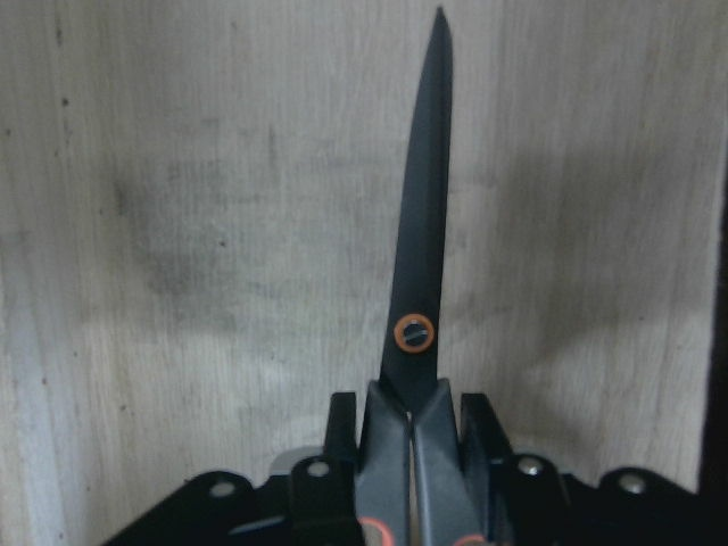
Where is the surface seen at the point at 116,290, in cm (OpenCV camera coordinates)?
(-8.3, 0.6, 17.3)

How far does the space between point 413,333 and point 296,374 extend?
0.189ft

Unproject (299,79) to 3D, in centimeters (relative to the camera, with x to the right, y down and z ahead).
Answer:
(-2.1, -6.0, 16.3)

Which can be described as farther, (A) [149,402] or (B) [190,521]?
(A) [149,402]

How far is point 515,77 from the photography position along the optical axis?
6.38 inches

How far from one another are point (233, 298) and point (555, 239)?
10.8 centimetres

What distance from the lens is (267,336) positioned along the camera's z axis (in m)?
0.178

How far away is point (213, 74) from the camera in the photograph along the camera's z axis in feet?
0.534

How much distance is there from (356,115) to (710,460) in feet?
0.579

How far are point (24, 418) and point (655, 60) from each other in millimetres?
213

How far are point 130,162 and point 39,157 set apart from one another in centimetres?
2.5

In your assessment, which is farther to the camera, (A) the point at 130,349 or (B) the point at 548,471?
(A) the point at 130,349

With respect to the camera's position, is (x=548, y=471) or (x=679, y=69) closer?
(x=548, y=471)

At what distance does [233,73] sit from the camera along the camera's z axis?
0.163 metres

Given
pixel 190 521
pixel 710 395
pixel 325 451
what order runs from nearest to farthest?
pixel 190 521 → pixel 325 451 → pixel 710 395

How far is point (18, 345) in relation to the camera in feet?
0.465

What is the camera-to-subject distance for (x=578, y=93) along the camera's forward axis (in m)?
0.163

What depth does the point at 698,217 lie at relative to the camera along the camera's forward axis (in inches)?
6.77

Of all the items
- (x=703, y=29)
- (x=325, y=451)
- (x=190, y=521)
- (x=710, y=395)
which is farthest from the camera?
(x=710, y=395)

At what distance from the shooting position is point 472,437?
0.136m

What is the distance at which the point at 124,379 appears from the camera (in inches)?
7.00

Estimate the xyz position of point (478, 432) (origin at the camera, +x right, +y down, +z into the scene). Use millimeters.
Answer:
(28, 41, 134)

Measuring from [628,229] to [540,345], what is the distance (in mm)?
48
